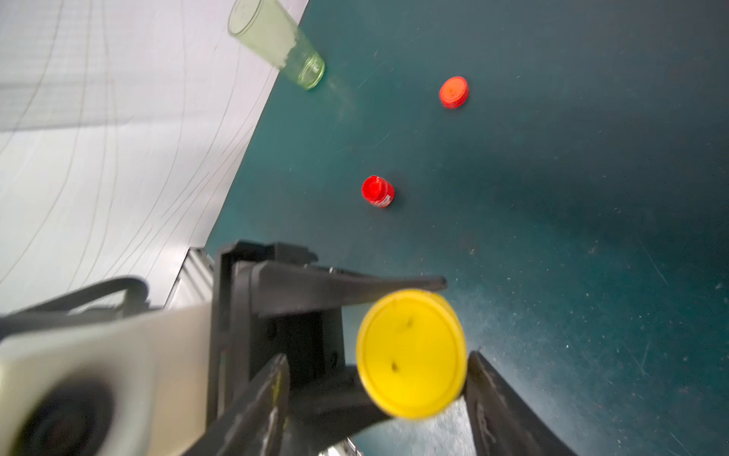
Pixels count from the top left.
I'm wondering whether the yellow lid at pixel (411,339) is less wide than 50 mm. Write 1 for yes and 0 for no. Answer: 1
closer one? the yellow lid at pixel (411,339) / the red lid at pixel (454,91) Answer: the yellow lid
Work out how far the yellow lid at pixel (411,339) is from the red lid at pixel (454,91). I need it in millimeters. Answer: approx. 319 mm
